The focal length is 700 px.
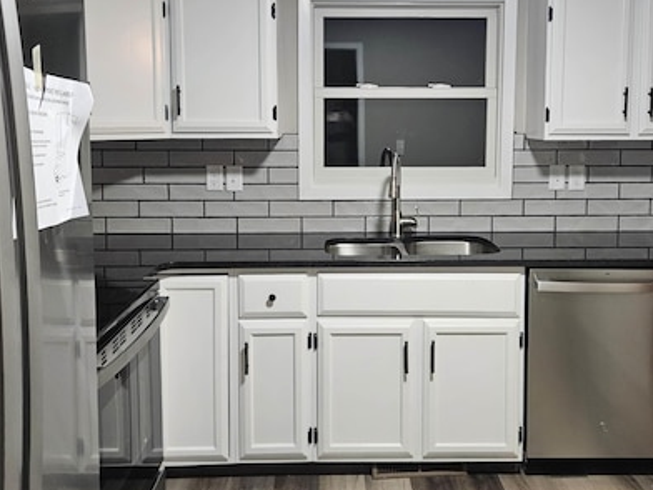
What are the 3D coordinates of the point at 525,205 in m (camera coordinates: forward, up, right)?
(3.29, 0.19, 0.96)

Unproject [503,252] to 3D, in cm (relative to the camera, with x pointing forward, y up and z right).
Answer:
(284, -3, 73)

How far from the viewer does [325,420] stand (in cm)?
282

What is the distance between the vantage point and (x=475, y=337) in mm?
2754

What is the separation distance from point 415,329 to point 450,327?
14 centimetres

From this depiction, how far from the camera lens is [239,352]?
2.79 metres

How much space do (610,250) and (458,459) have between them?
3.44ft

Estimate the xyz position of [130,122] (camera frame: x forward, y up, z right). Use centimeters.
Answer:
(278, 49, -77)

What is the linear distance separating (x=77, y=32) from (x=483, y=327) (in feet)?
6.55

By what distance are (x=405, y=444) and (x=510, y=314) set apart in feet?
2.18

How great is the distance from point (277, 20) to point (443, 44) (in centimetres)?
79

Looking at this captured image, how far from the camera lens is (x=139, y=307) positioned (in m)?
2.18

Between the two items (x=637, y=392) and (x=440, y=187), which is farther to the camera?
(x=440, y=187)

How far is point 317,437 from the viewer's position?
284cm

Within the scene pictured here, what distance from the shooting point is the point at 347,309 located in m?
2.75

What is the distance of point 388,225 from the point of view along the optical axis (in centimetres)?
331

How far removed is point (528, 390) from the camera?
9.08ft

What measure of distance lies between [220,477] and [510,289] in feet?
4.55

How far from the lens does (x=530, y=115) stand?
3139mm
